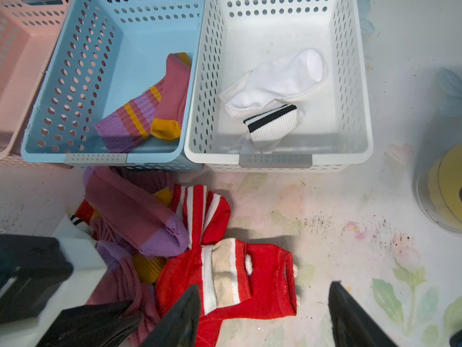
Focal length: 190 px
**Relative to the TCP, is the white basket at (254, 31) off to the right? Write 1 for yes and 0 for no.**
0

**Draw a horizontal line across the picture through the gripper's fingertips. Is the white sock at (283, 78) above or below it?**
Above.

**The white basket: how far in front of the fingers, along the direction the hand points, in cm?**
37.8cm.

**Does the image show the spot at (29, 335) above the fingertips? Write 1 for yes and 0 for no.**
0.

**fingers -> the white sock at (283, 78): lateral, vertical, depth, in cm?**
3.7cm right, 8.3cm up, 30.2cm forward.

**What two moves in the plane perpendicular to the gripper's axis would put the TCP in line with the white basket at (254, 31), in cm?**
1.3cm left, 15.6cm up.

